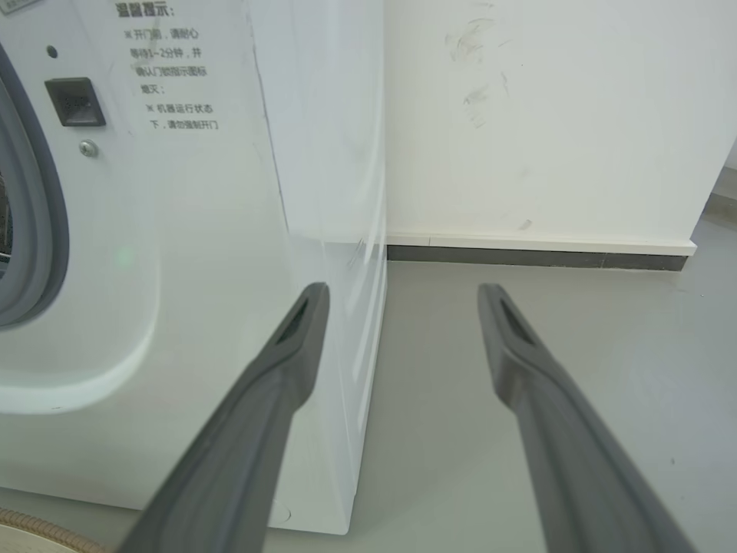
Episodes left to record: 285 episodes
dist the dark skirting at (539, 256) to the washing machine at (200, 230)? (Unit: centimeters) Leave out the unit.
82

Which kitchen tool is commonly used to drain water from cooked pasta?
A colander

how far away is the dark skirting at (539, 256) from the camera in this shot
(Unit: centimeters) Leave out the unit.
86

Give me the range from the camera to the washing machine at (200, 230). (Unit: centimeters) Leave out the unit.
20

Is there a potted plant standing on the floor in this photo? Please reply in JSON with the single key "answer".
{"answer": "no"}

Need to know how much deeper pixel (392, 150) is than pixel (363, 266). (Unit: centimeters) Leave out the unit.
33

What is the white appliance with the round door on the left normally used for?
It is normally used for washing clothes and other laundry.

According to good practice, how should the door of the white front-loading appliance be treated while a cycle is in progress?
Do not force it open.

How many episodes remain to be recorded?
285 episodes

